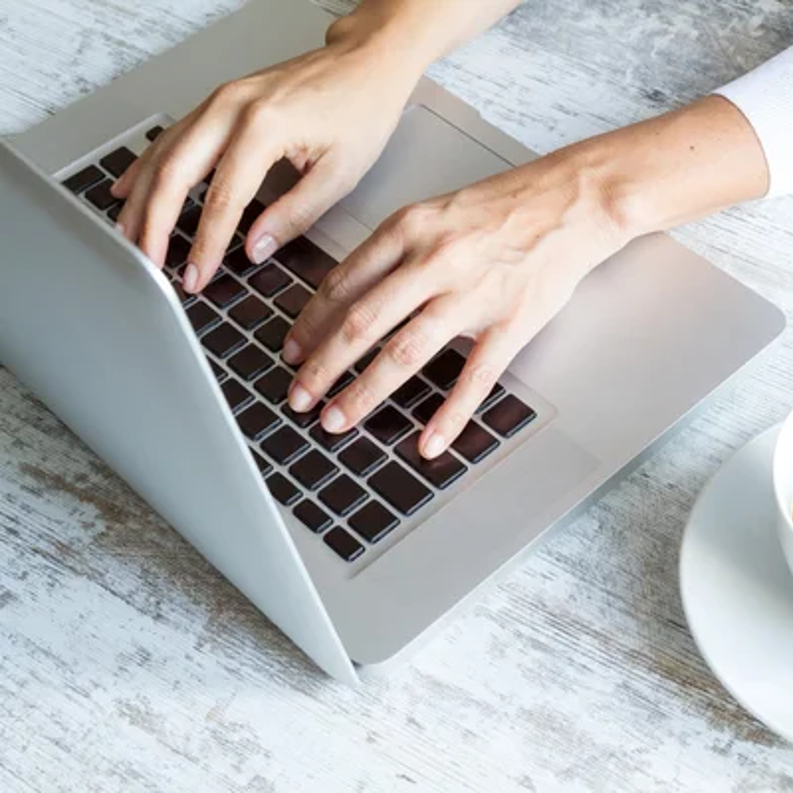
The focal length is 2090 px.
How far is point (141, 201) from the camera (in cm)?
93.2
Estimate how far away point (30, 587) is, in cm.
85.5
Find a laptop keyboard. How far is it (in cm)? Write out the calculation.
Position in the image: (260, 385)
Edge pixels: (86, 167), (431, 504)
Apparent span = √((431 - 86)² + (504 - 167)²) = 482 px
True span ≈ 20.1 cm
Depth = focal length · true span / apparent span = 2090 · 20.1 / 482 = 87.2 cm
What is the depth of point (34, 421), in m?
0.90
